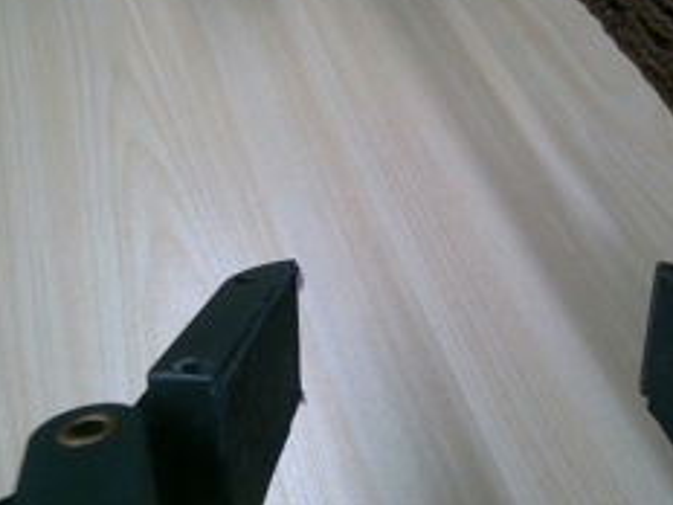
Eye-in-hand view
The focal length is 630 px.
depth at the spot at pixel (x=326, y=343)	186 mm
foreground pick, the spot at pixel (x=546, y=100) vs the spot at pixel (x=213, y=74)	the spot at pixel (x=546, y=100)
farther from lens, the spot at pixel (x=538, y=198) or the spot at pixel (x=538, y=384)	the spot at pixel (x=538, y=198)
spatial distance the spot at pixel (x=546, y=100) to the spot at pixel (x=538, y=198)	41 mm
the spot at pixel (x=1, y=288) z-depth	219 mm
